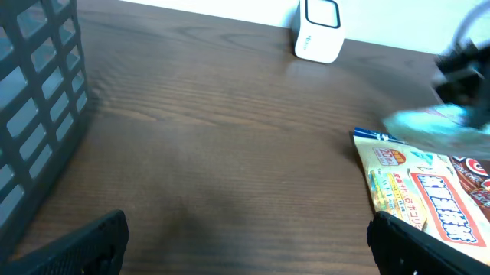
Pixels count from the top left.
* **the packet at (x=417, y=192) forward distance from tips along the gripper's pointing direction:** 14.2 cm
* **L/R of the packet at (x=417, y=192) w.r.t. gripper:** right
